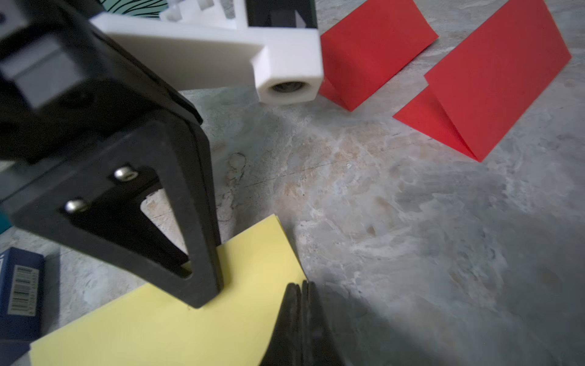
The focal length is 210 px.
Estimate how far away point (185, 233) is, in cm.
8.7
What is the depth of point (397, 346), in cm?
8.1
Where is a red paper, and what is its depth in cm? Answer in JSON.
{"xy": [376, 40], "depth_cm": 17.3}
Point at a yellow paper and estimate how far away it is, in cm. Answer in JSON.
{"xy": [145, 329], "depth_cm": 9.3}
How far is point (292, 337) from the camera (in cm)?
6.8
